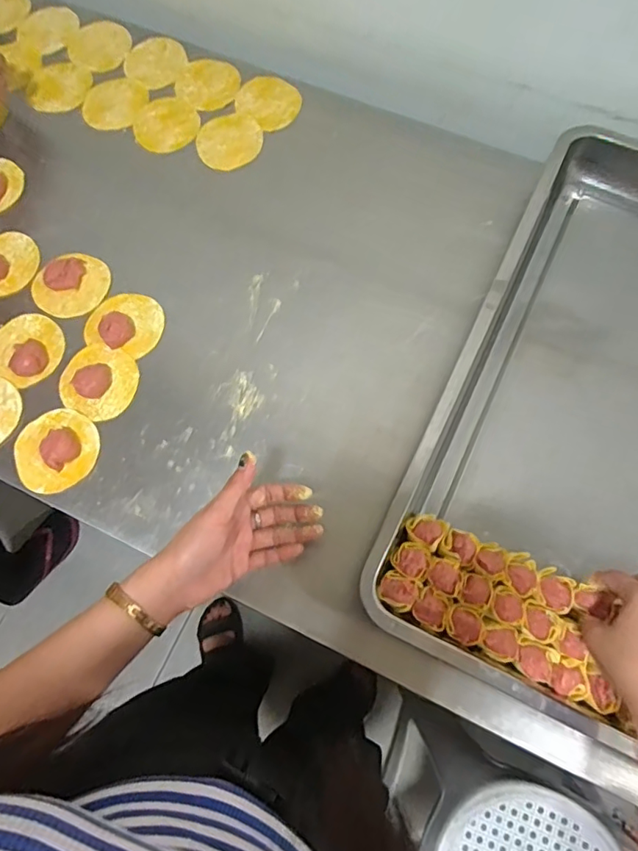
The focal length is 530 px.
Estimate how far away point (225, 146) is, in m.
0.668
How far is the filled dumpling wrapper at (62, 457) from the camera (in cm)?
53.8
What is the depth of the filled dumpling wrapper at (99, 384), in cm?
56.1
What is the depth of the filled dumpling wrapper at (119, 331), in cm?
58.3
